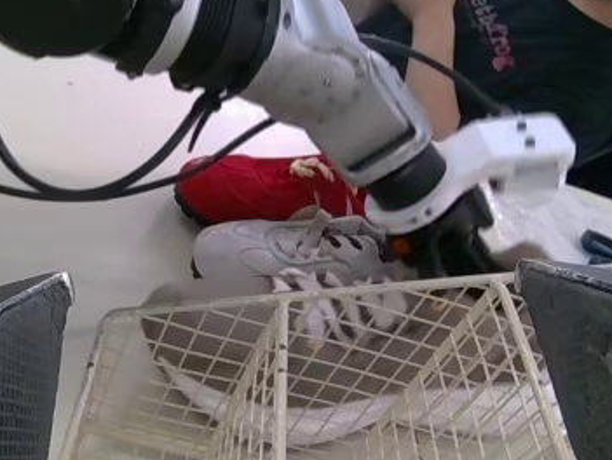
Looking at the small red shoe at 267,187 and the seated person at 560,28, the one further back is the seated person.
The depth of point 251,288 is 42.1 centimetres.
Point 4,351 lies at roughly 7.5 centimetres from the camera.
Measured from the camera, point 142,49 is 29.2 centimetres away.
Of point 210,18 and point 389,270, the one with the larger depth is point 389,270.
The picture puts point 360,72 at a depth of 33.7 centimetres.
